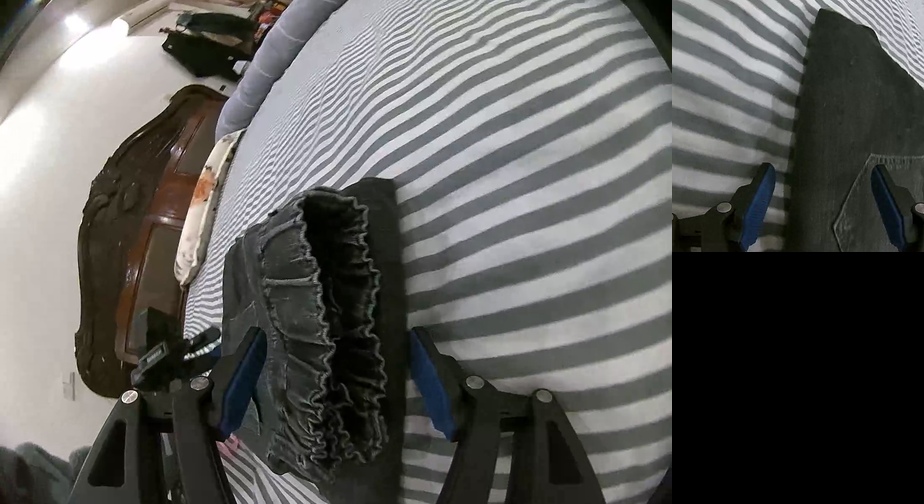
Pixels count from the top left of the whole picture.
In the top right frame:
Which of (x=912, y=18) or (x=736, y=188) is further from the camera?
(x=912, y=18)

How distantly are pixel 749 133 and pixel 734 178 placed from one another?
25mm

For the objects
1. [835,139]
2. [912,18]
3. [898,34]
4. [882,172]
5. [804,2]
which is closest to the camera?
[882,172]

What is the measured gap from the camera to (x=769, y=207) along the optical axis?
0.355 ft

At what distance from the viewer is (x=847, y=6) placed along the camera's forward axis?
0.635ft

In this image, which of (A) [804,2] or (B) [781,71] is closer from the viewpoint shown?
(B) [781,71]

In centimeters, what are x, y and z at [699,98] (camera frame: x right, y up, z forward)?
(-4.8, 1.2, 9.1)

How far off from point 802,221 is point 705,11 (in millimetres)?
126

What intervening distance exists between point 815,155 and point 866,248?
0.267 feet

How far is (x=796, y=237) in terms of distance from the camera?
0.330ft

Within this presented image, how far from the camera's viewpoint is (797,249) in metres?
0.10

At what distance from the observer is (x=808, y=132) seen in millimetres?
113

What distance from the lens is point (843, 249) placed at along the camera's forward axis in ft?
0.36

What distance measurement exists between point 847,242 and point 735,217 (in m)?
0.08

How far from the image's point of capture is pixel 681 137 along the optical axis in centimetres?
8.4

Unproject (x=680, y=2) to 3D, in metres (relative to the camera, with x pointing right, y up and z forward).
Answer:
(-0.068, 0.066, 0.085)

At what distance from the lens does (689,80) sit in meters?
0.09
